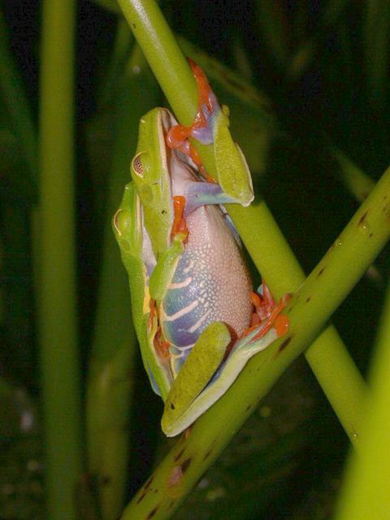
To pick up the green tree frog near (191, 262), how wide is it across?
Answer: 3 cm
